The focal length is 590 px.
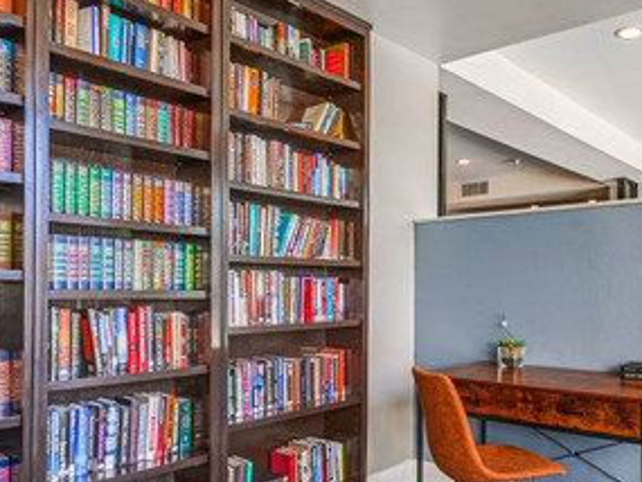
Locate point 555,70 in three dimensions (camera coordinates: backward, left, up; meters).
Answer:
(-4.42, -1.84, 1.33)

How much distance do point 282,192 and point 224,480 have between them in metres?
1.29

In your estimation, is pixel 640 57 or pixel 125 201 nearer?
pixel 125 201

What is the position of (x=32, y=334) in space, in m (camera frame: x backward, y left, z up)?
(-2.21, 0.90, -0.33)

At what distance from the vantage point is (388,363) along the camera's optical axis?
129 inches

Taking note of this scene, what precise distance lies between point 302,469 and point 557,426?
1349 millimetres

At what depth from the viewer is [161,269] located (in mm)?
2598

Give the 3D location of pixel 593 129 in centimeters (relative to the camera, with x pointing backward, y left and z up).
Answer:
(-533, -263, 109)

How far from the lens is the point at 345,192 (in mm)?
3217

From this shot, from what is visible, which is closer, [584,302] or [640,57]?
[584,302]

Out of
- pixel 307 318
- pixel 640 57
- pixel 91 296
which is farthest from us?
pixel 640 57

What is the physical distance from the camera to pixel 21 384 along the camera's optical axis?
87.2 inches

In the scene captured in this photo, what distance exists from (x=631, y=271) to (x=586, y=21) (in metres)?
1.41

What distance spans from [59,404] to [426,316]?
71.4 inches

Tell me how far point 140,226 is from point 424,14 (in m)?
1.75

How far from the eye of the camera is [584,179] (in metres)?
7.03

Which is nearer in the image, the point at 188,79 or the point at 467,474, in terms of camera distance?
the point at 467,474

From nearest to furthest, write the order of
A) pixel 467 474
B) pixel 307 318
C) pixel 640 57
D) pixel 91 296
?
1. pixel 467 474
2. pixel 91 296
3. pixel 307 318
4. pixel 640 57

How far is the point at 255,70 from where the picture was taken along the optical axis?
2.98m

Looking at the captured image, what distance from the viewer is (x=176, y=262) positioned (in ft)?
8.65

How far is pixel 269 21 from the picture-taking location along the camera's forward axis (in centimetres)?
311

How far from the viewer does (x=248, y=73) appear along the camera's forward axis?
9.59 feet

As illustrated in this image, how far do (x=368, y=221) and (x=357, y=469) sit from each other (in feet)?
4.35
